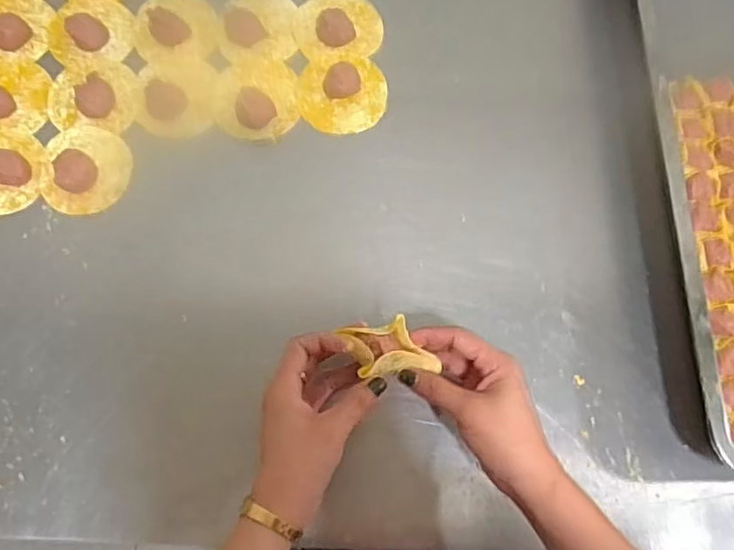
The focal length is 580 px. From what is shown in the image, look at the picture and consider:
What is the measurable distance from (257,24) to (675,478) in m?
0.524

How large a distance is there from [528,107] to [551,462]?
0.325m

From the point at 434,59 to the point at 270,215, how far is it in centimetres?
22.4

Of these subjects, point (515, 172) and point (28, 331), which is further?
point (515, 172)

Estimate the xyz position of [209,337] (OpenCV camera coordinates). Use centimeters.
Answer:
(-13.1, 5.2, 47.0)

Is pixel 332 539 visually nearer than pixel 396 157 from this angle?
Yes

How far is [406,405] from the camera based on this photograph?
1.545 feet

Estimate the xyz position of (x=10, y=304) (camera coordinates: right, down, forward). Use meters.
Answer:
(-0.299, 0.025, 0.458)

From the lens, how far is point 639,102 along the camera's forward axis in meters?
0.561

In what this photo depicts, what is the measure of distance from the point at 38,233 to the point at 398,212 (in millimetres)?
313

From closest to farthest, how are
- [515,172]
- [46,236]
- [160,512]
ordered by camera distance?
[160,512] → [46,236] → [515,172]

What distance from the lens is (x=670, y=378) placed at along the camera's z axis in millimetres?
501

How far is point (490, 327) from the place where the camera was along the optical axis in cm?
49.6

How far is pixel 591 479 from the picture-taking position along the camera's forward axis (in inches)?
18.39

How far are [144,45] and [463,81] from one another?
0.994 feet

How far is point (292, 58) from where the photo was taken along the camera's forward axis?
54.0 centimetres

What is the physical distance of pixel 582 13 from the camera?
594 mm

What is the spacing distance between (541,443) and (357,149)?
28.6cm

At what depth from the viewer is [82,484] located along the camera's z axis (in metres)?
0.430

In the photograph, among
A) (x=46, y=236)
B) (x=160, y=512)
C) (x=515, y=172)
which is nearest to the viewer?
(x=160, y=512)

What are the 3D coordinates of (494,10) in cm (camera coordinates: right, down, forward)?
(12.6, -26.6, 59.6)

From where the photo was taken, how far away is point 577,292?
509 mm

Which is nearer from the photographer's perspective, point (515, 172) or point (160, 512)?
point (160, 512)
